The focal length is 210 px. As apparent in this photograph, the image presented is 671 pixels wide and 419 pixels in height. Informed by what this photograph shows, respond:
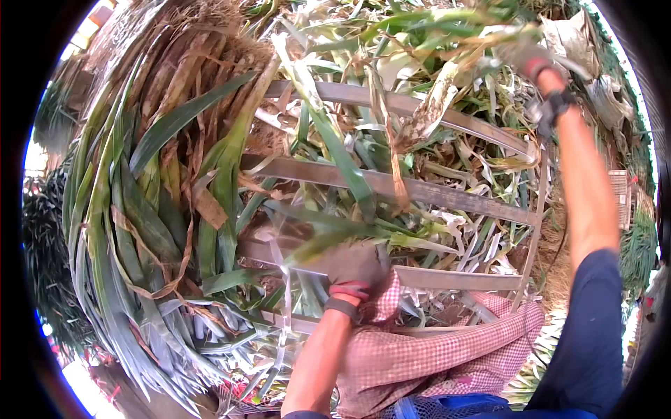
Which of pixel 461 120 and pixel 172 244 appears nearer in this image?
pixel 172 244

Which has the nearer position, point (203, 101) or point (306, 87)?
point (203, 101)

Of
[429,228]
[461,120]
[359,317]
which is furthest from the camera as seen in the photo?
[429,228]

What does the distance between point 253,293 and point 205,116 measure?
12.59 inches

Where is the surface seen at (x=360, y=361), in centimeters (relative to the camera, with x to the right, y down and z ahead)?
(1.7, 23.8, 28.1)

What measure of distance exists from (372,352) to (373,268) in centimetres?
14.8

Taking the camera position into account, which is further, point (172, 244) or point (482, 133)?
point (482, 133)

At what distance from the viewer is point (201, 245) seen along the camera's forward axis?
26.1 cm

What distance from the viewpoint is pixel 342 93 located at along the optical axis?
0.370 m

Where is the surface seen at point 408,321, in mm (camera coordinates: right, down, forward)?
(221, 407, 706)

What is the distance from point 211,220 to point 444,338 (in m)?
0.444

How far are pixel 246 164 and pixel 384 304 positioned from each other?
37.2 centimetres

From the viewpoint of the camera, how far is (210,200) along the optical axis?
0.268m

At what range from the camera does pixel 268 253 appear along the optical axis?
0.392m

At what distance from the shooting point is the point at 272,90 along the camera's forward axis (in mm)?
366

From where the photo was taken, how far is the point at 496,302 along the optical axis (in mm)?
529

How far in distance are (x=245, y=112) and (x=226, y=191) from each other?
5.75 inches

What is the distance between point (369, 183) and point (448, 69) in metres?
0.305

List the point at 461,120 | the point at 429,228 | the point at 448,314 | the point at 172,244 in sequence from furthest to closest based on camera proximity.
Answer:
the point at 448,314
the point at 429,228
the point at 461,120
the point at 172,244

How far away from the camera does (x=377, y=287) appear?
37.9 cm

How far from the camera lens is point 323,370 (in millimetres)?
240

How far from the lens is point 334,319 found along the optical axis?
1.037ft

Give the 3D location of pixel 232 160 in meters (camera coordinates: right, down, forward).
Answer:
(-0.191, -0.085, 0.303)
